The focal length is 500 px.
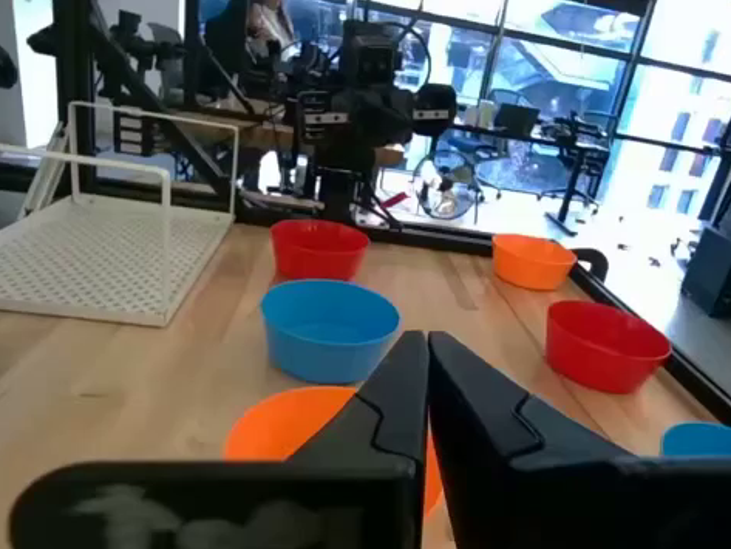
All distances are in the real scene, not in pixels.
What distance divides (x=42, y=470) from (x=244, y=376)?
0.14 meters

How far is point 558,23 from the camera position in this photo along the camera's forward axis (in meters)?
4.40

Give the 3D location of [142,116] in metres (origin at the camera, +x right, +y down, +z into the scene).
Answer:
(-0.299, -0.213, 0.691)

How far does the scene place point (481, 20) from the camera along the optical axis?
4.43 metres

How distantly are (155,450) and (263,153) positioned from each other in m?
1.67

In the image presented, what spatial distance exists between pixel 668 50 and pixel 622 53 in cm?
44.1

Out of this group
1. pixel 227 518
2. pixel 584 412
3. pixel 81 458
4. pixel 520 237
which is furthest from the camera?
pixel 520 237

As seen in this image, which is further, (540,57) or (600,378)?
(540,57)

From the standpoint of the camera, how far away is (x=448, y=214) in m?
4.18

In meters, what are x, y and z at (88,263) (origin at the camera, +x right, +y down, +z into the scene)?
(-0.289, -0.011, 0.539)

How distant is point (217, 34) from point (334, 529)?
2.82 meters

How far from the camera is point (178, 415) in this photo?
1.142 ft

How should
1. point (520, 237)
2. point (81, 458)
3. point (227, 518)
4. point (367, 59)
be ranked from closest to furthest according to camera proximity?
point (227, 518), point (81, 458), point (367, 59), point (520, 237)

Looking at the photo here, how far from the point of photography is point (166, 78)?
2.01 metres

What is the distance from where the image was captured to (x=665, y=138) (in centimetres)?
465.9

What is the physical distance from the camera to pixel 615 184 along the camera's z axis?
4799mm

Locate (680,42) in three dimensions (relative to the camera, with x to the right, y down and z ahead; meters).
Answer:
(2.886, -2.120, 4.416)

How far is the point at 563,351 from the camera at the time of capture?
47.2 centimetres

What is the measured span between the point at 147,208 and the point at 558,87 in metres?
4.67

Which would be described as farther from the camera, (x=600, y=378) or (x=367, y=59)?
(x=367, y=59)

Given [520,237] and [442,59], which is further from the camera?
[442,59]

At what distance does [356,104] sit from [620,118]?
4918 millimetres

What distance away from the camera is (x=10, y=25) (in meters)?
3.26
